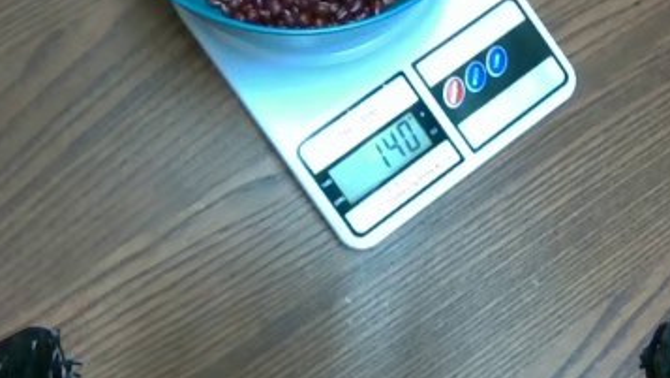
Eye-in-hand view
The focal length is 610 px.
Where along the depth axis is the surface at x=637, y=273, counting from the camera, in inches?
Somewhere near 12.5 inches.

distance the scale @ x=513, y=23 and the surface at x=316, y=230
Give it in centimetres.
Straight line: 14.8 centimetres.

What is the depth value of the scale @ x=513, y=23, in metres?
That's 0.309 metres.

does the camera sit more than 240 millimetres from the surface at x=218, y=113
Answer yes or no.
Yes.

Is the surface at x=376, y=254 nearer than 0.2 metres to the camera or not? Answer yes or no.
No.

